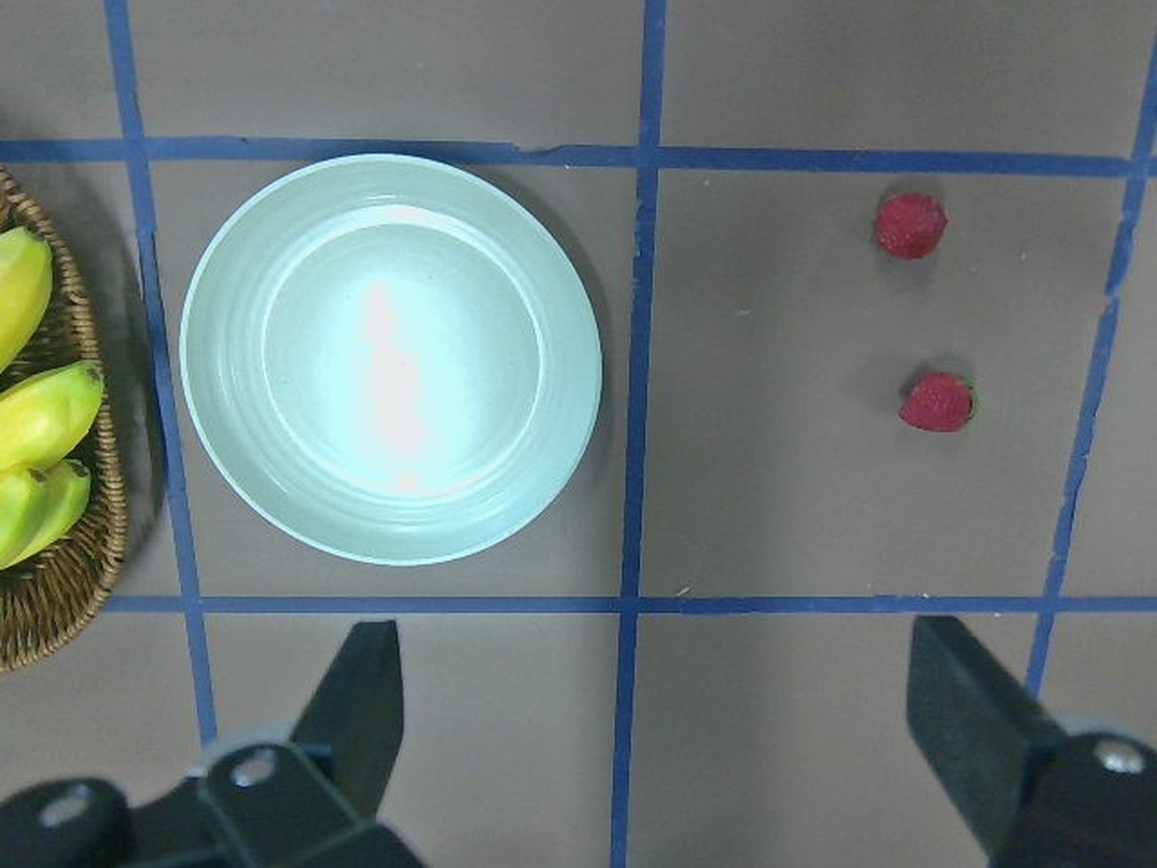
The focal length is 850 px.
Which would take more wrapping paper to cover completely, the strawberry located at (942, 402) or the plate located at (391, 362)?
a: the plate
b: the strawberry
Answer: a
Scanning sideways across the image, starting from which edge, right or left, would the strawberry located at (942, 402) turn up sooner?
a: left
b: right
Answer: b
If you stood in front of the camera looking at it, would the plate located at (391, 362) be on your right?
a: yes
b: no
Answer: a
Would a positive result for the width of the plate located at (391, 362) minus the width of the strawberry located at (942, 402) indicate a calculation mistake?
a: no
b: yes
Answer: a
Assuming grippers parked at each side edge of the image and the closer one picks things up, will the left gripper pick up the plate located at (391, 362)?
a: yes
b: no
Answer: a
